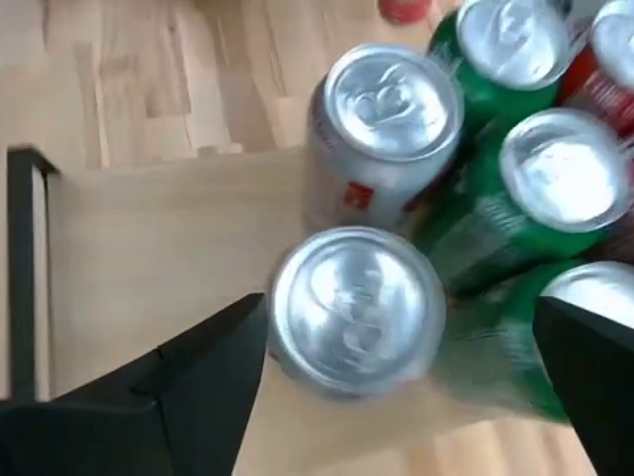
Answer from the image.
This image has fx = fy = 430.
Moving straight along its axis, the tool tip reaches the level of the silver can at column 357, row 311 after 30 mm.
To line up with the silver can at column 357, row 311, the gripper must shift left.
